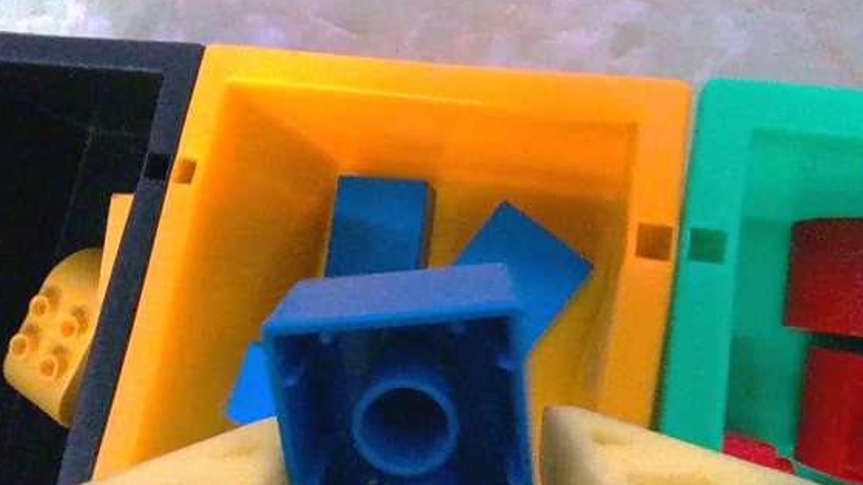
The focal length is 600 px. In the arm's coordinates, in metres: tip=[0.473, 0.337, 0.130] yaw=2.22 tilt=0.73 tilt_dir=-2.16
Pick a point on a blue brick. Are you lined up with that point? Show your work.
Blue brick: pixel (395, 344)
Spot straight below the gripper: (424, 439)
Gap right in the image: about 0.002 m
Gap up in the image: about 0.014 m
Image right, in the arm's axes = (cos(yaw), sin(yaw)) = (cos(2.22), sin(2.22)) = (-0.605, 0.797)
Image up, in the arm's axes = (-sin(yaw), cos(yaw)) = (-0.797, -0.605)
Move = gap right * image right + gap up * image up = 0.002 * (-0.605, 0.797) + 0.014 * (-0.797, -0.605) = (-0.012, -0.007) m
New position = tip + move = (0.473, 0.337) + (-0.012, -0.007) = (0.461, 0.330) m
Length of the move = sqrt((-0.012)^2 + (-0.007)^2) = 0.014 m
Lined up (within 0.02 m)? 0.014 < 0.02, so yes
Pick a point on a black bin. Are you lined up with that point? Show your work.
Black bin: pixel (134, 237)
Spot straight below the gripper: (424, 439)
Gap right in the image: about -0.084 m
Gap up in the image: about 0.043 m
Image right, in the arm's axes = (cos(yaw), sin(yaw)) = (cos(2.22), sin(2.22)) = (-0.605, 0.797)
Image up, in the arm's axes = (-sin(yaw), cos(yaw)) = (-0.797, -0.605)
Move = gap right * image right + gap up * image up = -0.084 * (-0.605, 0.797) + 0.043 * (-0.797, -0.605) = (0.017, -0.093) m
New position = tip + move = (0.473, 0.337) + (0.017, -0.093) = (0.490, 0.244) m
Length of the move = sqrt(0.017^2 + (-0.093)^2) = 0.095 m
Lined up (within 0.02 m)? 0.095 >= 0.02, so no
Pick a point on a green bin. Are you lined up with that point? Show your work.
Green bin: pixel (717, 188)
Spot straight below the gripper: (424, 439)
Gap right in the image: about 0.053 m
Gap up in the image: about 0.043 m
Image right, in the arm's axes = (cos(yaw), sin(yaw)) = (cos(2.22), sin(2.22)) = (-0.605, 0.797)
Image up, in the arm's axes = (-sin(yaw), cos(yaw)) = (-0.797, -0.605)
Move = gap right * image right + gap up * image up = 0.053 * (-0.605, 0.797) + 0.043 * (-0.797, -0.605) = (-0.066, 0.016) m
New position = tip + move = (0.473, 0.337) + (-0.066, 0.016) = (0.407, 0.353) m
Length of the move = sqrt((-0.066)^2 + 0.016^2) = 0.068 m
Lined up (within 0.02 m)? 0.068 >= 0.02, so no
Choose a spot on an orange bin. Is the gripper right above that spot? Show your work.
Orange bin: pixel (424, 96)
Spot straight below the gripper: (424, 439)
Gap right in the image: about -0.006 m
Gap up in the image: about 0.070 m
Image right, in the arm's axes = (cos(yaw), sin(yaw)) = (cos(2.22), sin(2.22)) = (-0.605, 0.797)
Image up, in the arm's axes = (-sin(yaw), cos(yaw)) = (-0.797, -0.605)
Move = gap right * image right + gap up * image up = -0.006 * (-0.605, 0.797) + 0.070 * (-0.797, -0.605) = (-0.052, -0.047) m
New position = tip + move = (0.473, 0.337) + (-0.052, -0.047) = (0.421, 0.290) m
Length of the move = sqrt((-0.052)^2 + (-0.047)^2) = 0.070 m
Lined up (within 0.02 m)? 0.070 >= 0.02, so no
